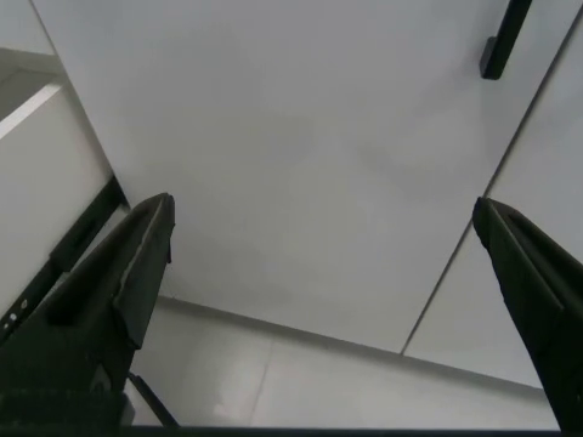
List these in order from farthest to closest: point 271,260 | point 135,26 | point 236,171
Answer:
point 271,260, point 236,171, point 135,26

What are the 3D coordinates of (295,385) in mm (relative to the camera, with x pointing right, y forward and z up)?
(6, 600, -251)

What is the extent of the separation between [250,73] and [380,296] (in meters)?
0.310

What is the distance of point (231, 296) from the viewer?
1.944 ft

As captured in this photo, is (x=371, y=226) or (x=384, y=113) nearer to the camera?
(x=384, y=113)

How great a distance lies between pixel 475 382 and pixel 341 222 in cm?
36.8

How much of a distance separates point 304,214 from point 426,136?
153 millimetres

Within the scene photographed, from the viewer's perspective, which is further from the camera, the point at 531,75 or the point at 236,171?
the point at 236,171

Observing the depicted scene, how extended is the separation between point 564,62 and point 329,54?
0.152 metres

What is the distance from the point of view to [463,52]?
0.264 metres

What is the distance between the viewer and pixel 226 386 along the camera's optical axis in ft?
1.988

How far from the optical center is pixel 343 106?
1.030 ft

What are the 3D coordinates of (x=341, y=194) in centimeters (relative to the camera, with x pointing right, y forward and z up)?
(4.9, 38.5, 2.3)

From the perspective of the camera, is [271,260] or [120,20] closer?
[120,20]

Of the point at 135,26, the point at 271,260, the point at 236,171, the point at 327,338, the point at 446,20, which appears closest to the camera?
the point at 446,20

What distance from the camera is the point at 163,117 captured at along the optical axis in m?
0.371

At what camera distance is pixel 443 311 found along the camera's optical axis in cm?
47.2

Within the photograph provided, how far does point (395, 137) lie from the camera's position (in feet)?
1.064

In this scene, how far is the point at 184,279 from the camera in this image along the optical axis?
1.950ft

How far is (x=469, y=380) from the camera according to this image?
0.588m

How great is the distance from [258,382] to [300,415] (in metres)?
0.079

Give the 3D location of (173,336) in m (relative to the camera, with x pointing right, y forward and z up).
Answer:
(-0.193, 0.653, -0.193)

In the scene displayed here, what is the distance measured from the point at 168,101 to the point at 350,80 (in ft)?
0.540
